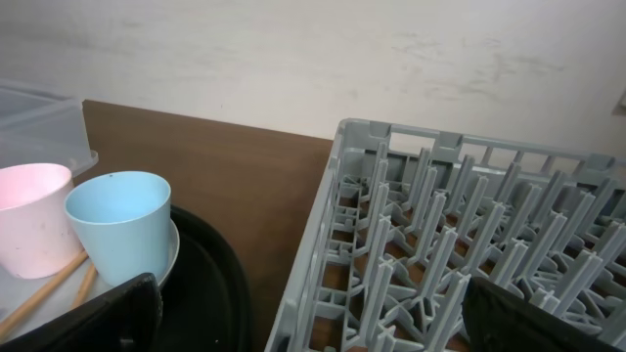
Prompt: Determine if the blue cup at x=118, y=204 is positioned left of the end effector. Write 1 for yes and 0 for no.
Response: 1

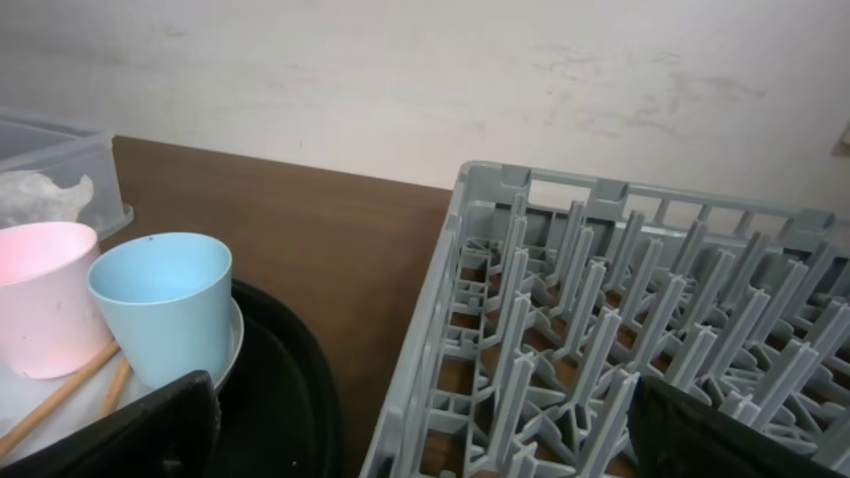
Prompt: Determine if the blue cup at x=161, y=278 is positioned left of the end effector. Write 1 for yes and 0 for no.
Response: 1

